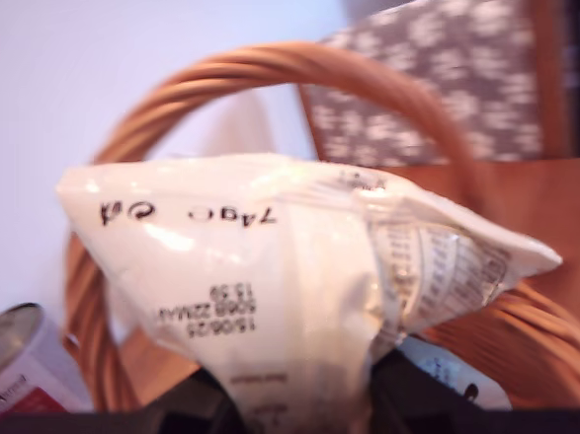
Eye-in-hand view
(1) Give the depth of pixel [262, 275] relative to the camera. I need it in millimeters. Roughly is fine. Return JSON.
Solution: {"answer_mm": 77}
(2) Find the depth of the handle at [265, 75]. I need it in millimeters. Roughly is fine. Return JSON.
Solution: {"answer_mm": 148}
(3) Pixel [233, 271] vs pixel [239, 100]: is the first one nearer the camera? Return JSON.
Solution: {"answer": true}
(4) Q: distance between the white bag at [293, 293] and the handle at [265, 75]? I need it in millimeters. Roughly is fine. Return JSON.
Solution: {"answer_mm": 94}
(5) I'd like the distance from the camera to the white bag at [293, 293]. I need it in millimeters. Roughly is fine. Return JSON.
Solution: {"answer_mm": 77}
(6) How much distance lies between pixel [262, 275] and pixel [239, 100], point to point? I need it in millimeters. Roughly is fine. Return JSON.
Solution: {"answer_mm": 587}
